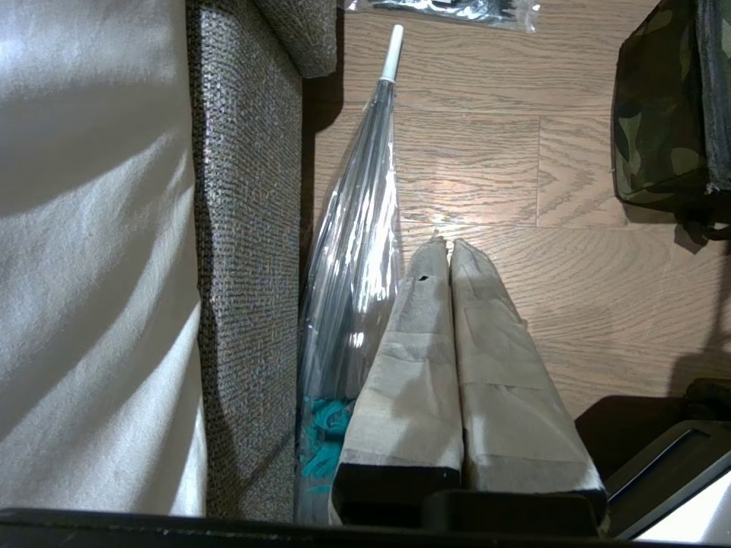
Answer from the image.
Prompt: Depth reading at the surface at 298,69, in m? Number only.
Response: 0.447

Prompt: Find the depth of the surface at 288,59. Answer in m. Number only.
Response: 0.417

Prompt: Say whether the surface at 725,382 is located less than 1 meter from the camera that shot this. Reply YES or NO.
Response: YES

Prompt: Does the surface at 205,83 lie beyond 0.2 meters of the camera? Reply YES or NO.
Response: YES

Prompt: How far would I have to move to get from the surface at 1,345 to the surface at 38,23 in a straight line, in m? Number only.
Response: 0.096

Prompt: distance camera the surface at 387,49
Answer in m. Number only.
Response: 0.593

